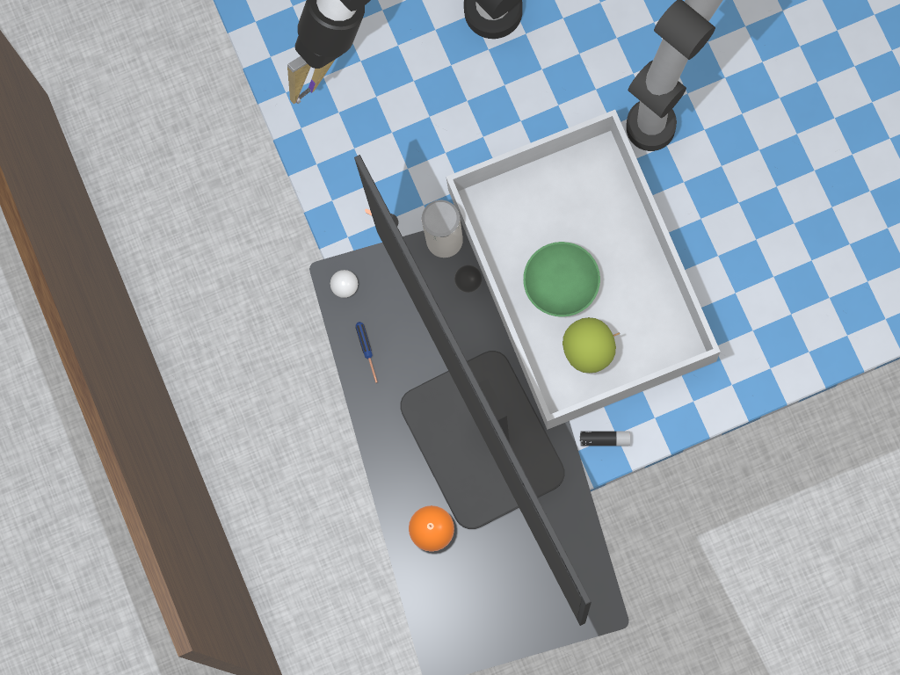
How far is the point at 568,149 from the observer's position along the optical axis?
3173 mm

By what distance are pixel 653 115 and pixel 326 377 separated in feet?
3.731

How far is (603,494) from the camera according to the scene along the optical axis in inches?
154.55

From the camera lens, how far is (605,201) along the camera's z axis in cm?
315.6

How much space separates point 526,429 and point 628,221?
339 mm

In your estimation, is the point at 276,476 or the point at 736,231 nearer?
the point at 736,231

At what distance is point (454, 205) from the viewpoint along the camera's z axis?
3157mm

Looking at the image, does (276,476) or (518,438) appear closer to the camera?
(518,438)

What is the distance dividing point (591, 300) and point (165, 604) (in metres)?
0.741

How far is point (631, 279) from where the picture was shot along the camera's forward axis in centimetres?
313.2

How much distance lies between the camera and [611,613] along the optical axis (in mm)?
3043

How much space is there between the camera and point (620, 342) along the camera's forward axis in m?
3.115

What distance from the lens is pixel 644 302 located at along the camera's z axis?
3124mm

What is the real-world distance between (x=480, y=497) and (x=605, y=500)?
34.86 inches

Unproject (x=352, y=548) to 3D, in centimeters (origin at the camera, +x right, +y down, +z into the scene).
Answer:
(-17.5, 38.1, 392.5)

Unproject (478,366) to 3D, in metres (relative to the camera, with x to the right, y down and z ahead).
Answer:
(0.041, 0.042, 3.109)

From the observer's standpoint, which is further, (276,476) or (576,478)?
(276,476)
